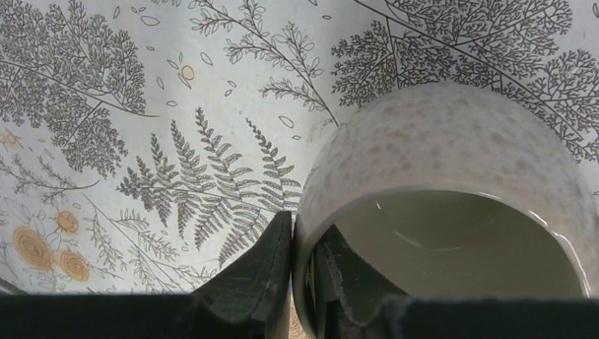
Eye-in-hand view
Operator: Give me the range from the camera to the mug at (446, 183). A rough figure will do.
Robot: 98 mm.
Operator: How far away from the viewer does point (140, 103) sit? A rough figure will do.
Robot: 240 mm.
Operator: Estimate the camera's range to point (212, 253). A rough figure will do.
Robot: 265 mm.
Operator: How far does the camera sit from point (495, 287)? A rough figure will do.
Robot: 150 mm.
Operator: So how far away from us is point (224, 281) in this picture? A rough figure will do.
Robot: 84 mm.
